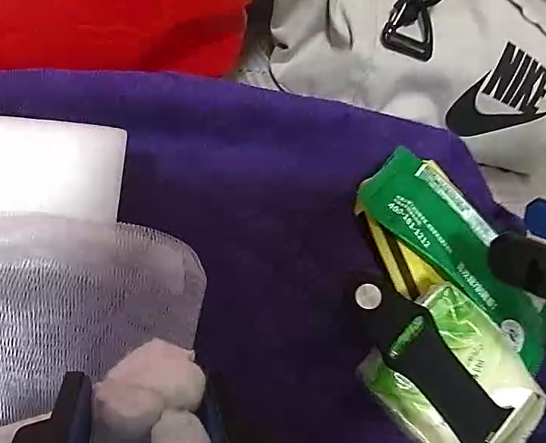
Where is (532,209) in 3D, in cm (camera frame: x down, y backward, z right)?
(-0.9, -21.3, 13.6)

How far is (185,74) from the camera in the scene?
0.207 meters

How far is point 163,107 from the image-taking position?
0.659 ft

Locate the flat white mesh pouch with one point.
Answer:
[45,303]

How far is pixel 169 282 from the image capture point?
143mm

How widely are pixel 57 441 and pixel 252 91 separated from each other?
0.180 m

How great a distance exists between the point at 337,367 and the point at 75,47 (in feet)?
0.581

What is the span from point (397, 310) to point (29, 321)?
0.135 m

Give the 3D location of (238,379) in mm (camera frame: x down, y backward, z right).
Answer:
(57, -164, -11)

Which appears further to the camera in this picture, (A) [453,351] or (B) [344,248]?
(B) [344,248]

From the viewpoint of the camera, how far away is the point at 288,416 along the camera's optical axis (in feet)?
0.538

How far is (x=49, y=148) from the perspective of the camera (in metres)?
0.139

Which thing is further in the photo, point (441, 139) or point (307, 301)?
point (441, 139)

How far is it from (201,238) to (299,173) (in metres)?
0.070

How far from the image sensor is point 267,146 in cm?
23.2

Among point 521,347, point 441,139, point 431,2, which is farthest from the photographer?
point 441,139

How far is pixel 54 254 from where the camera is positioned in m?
0.126

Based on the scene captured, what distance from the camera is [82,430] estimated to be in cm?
9.0
